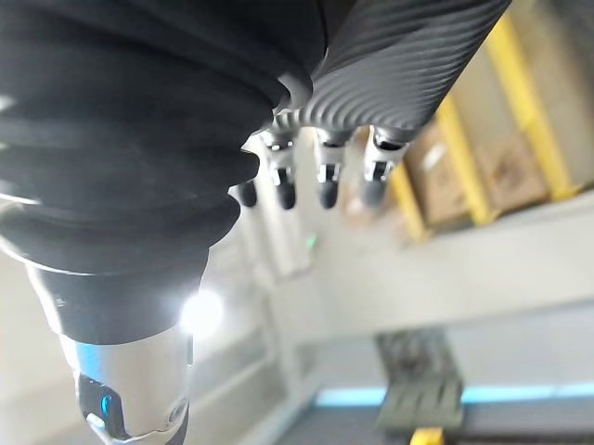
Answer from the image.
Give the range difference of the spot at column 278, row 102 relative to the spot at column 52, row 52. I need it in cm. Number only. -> 2.5
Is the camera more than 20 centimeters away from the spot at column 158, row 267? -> no
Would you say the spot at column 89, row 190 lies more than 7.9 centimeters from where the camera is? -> no
